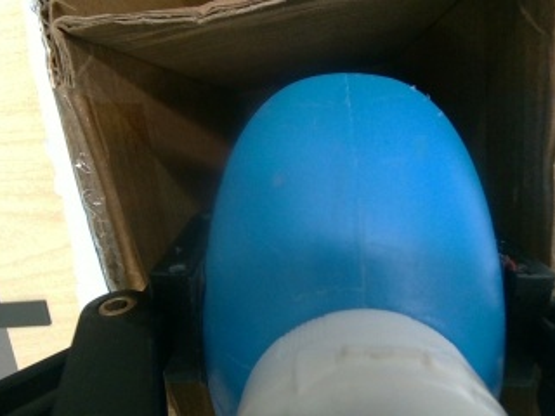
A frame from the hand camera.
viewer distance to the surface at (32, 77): 263 mm
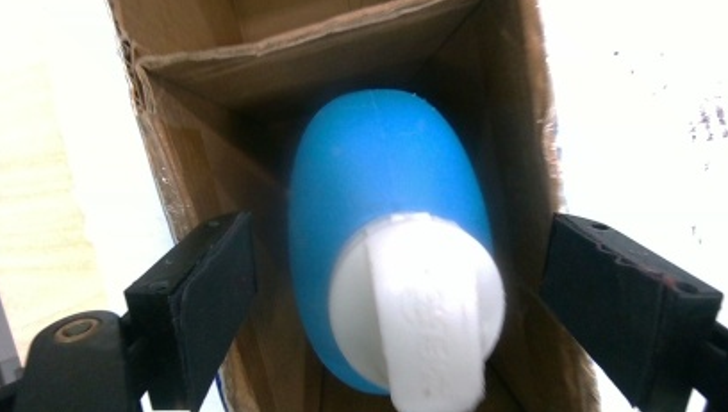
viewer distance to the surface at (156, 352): 62 mm
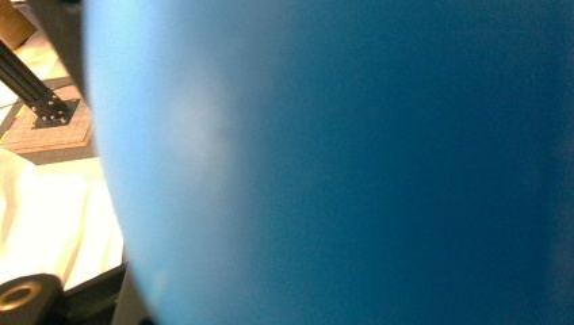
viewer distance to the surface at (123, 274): 69 mm
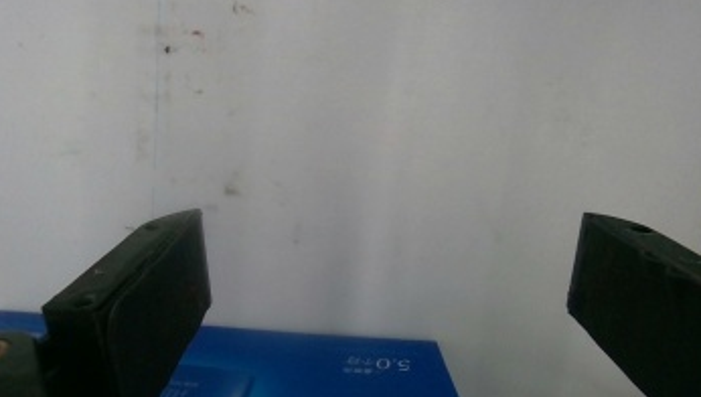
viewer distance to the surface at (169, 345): 79 mm
